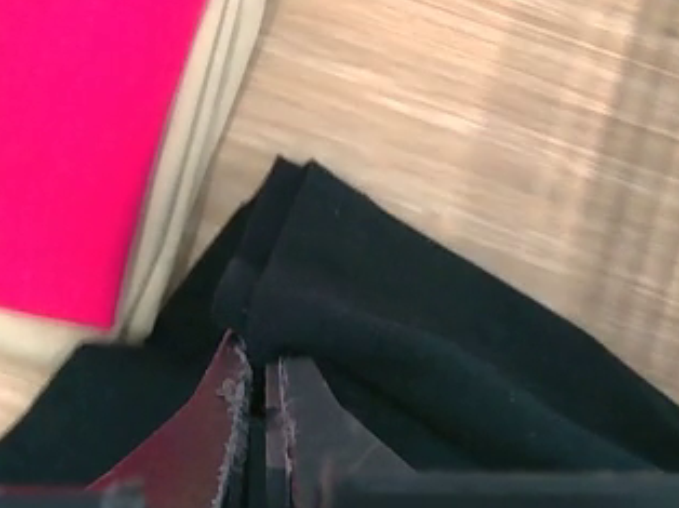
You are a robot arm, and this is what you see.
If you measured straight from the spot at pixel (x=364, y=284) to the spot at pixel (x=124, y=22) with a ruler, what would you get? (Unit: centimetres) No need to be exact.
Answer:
about 11 cm
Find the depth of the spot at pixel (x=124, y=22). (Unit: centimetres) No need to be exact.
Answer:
about 24 cm
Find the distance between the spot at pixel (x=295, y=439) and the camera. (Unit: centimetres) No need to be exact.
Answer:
about 10 cm
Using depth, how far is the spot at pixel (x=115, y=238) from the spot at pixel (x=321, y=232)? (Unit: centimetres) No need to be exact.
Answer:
about 6 cm
